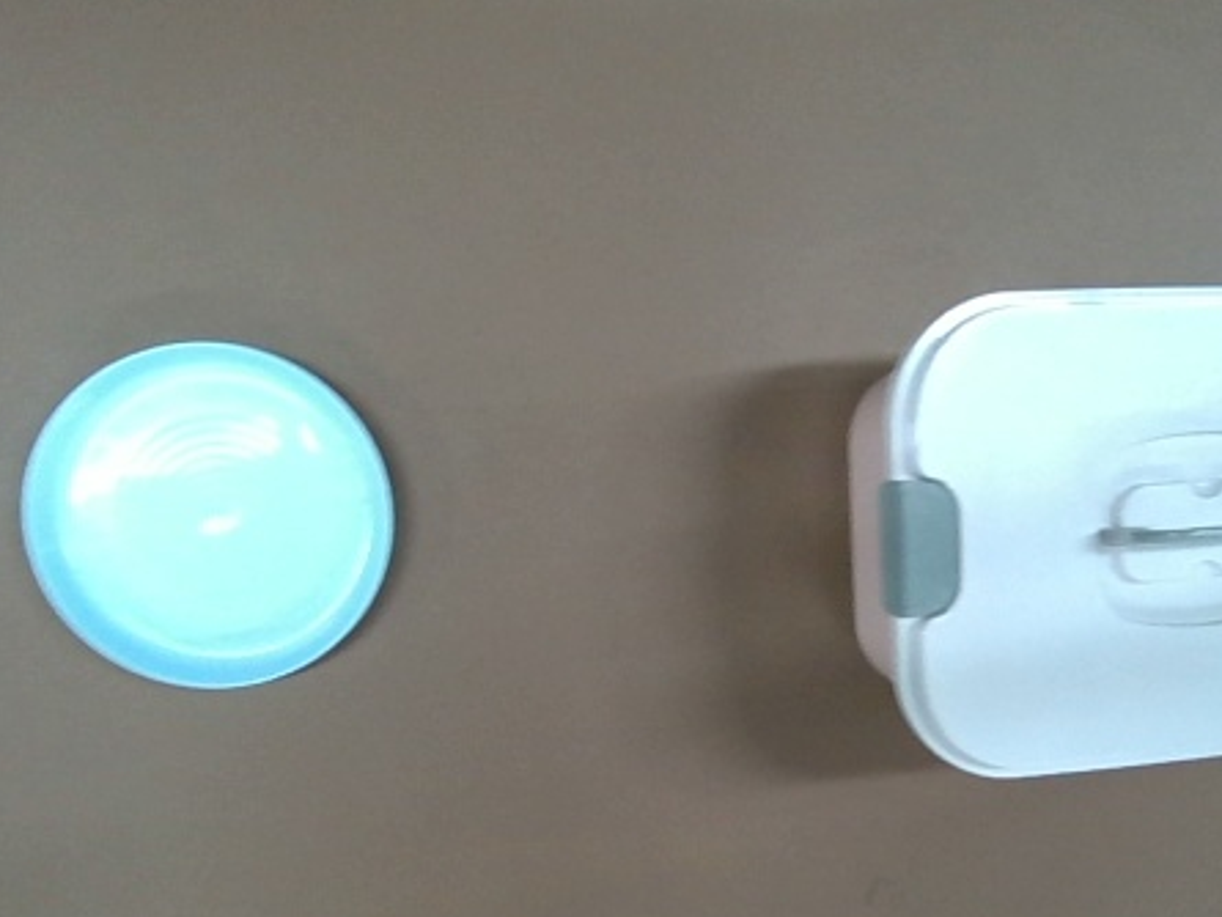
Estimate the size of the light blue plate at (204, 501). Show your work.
Actual span ≈ 18.7 cm
Opposite edges: (23, 516), (391, 516)
Span in the image = 391 - 23 = 368 px
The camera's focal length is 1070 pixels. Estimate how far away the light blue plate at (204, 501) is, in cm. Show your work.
Distance = focal length · actual span / span in the image = 1070 · 18.7 / 368 = 54.4 cm
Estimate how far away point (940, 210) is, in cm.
64.8
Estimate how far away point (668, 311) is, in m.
0.623
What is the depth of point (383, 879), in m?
0.627
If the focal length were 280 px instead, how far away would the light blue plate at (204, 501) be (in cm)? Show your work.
Distance = focal length · actual span / span in the image = 280 · 18.7 / 368 = 14.2 cm
